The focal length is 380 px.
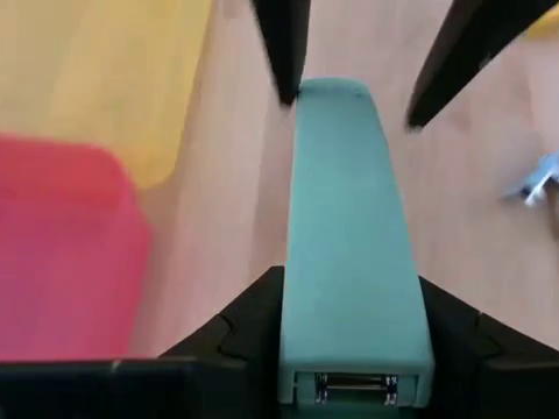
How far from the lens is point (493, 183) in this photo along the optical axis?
0.241 meters

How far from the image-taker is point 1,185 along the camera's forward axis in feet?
0.732

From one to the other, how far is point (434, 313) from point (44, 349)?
20.5 cm

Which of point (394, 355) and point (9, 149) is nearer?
point (394, 355)

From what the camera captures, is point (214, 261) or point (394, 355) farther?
point (214, 261)

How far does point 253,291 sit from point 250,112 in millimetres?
188

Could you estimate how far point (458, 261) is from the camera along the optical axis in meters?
0.222

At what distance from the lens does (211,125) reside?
0.822 ft

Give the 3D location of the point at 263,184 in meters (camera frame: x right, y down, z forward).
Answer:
(-0.010, -0.016, 0.237)

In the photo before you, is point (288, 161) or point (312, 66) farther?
point (312, 66)

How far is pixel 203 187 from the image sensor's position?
0.771 feet

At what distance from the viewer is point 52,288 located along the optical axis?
8.31 inches

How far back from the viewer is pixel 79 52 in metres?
0.267

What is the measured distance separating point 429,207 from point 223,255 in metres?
0.131

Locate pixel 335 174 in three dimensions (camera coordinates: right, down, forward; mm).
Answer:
(16, -10, 104)

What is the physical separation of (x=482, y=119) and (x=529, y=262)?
0.340ft

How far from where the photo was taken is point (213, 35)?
277 mm

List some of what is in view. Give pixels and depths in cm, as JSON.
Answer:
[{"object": "teal stapler", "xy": [354, 233], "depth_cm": 8.8}]
